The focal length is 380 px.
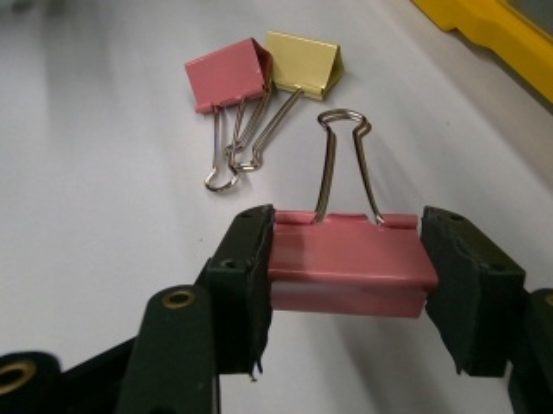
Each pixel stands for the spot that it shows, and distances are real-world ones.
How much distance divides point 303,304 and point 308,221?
20mm

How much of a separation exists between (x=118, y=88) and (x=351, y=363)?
0.669 ft

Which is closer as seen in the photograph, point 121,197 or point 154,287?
point 154,287

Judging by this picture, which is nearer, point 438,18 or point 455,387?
point 455,387

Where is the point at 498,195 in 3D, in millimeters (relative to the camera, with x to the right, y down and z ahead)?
(92, -5, 147)

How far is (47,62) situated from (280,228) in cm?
25.4

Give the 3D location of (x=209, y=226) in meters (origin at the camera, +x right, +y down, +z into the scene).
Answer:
(-0.029, 0.009, 0.173)

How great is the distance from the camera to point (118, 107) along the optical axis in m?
0.23

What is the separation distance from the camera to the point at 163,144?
20.5 cm

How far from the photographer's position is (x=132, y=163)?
7.99 inches

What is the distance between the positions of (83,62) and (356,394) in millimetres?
255

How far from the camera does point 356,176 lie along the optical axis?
0.550 feet

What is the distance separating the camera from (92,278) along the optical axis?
175 millimetres

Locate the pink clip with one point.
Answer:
(346, 269)

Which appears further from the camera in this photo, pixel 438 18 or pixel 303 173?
pixel 438 18

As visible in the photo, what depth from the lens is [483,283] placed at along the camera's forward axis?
0.06 meters

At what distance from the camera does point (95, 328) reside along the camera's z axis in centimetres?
16.2

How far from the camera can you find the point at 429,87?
182 mm
